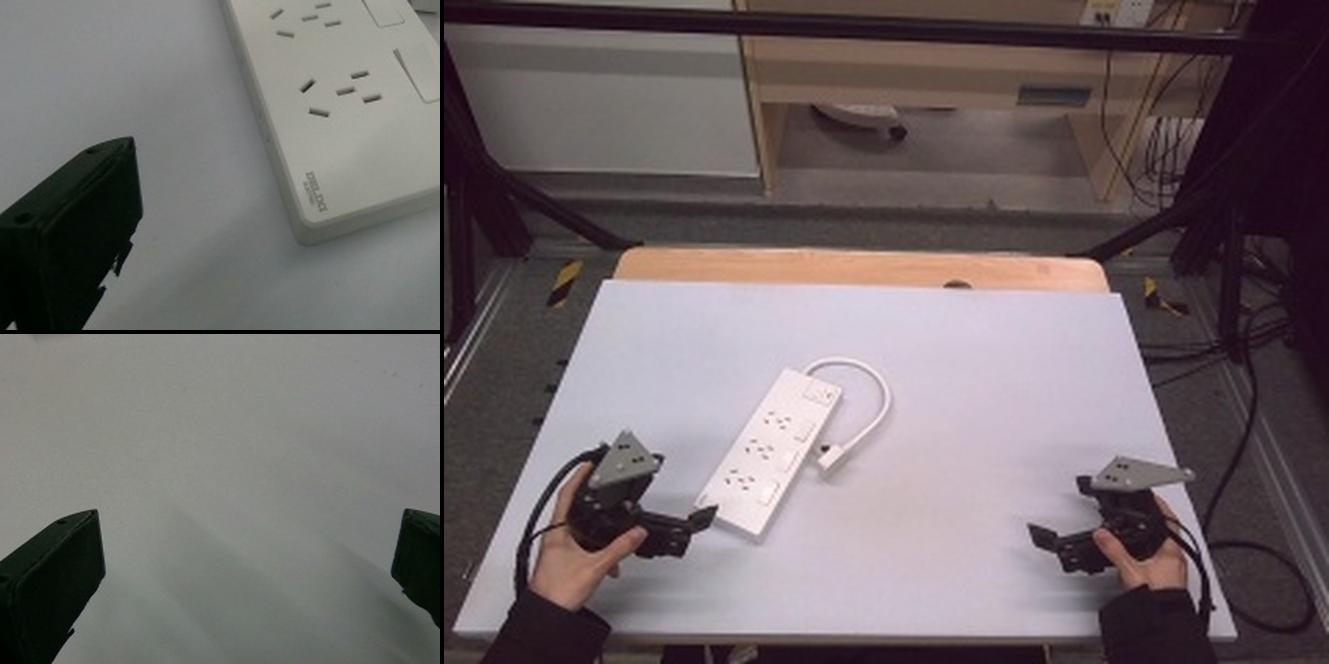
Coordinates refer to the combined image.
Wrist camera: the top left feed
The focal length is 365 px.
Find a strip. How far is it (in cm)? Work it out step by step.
Position in the image: (340, 69)
Endpoints: (249, 88), (426, 31)
Apparent size = √((426 − 249)² + (88 − 31)²) = 186 px
Real size ≈ 8.7 cm
Depth = focal length × real size / apparent size = 365 × 8.7 / 186 = 17.1 cm
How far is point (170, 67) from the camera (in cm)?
18.8
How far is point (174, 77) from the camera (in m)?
0.184
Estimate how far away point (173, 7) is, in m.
0.209
